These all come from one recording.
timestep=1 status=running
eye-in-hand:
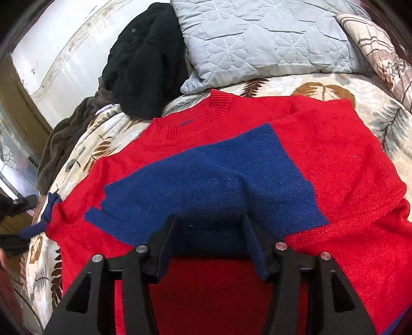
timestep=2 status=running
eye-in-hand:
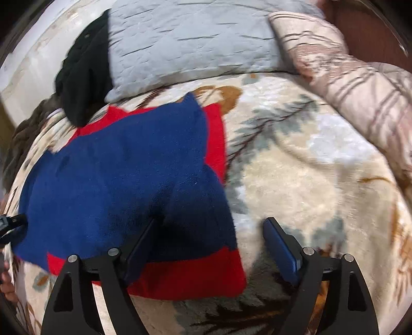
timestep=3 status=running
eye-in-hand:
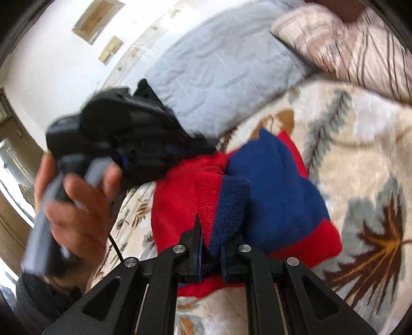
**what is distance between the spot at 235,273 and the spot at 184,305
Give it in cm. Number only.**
17.8

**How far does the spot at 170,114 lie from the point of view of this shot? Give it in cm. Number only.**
13.9

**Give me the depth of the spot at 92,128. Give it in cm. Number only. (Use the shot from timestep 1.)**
42.6

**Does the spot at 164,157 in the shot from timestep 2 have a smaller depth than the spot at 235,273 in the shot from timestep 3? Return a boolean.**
False

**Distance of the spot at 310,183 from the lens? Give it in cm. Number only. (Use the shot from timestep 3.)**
13.9

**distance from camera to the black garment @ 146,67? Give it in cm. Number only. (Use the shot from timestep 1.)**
25.7

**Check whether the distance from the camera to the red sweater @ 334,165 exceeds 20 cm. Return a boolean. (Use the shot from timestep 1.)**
False

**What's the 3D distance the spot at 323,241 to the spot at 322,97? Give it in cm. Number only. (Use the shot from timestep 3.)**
27.1

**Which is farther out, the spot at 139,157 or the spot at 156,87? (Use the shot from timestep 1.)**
spot at 156,87

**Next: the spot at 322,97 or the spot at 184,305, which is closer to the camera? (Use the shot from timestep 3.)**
spot at 184,305

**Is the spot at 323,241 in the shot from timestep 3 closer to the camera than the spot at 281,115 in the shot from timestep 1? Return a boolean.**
True

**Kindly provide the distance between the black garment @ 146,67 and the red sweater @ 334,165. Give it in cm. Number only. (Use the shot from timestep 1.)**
36.0

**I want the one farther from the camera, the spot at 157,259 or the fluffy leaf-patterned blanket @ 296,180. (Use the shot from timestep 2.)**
fluffy leaf-patterned blanket @ 296,180

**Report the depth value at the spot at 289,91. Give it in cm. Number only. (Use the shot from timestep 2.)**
22.2

